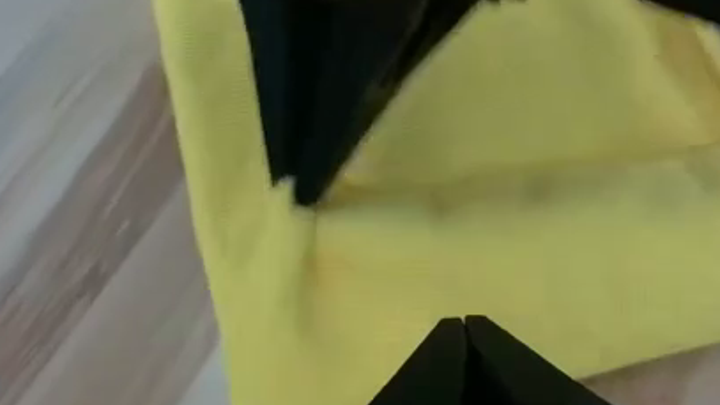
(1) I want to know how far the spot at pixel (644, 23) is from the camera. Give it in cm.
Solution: 20.2 centimeters
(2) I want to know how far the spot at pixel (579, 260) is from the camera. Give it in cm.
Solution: 15.5 centimeters
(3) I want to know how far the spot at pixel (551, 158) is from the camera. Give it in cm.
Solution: 18.4 centimeters
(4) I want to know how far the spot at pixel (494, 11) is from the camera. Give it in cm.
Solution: 20.9 centimeters
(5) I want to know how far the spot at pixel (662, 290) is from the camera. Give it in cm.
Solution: 14.9 centimeters
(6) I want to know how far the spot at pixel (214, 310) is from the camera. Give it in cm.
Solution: 18.6 centimeters
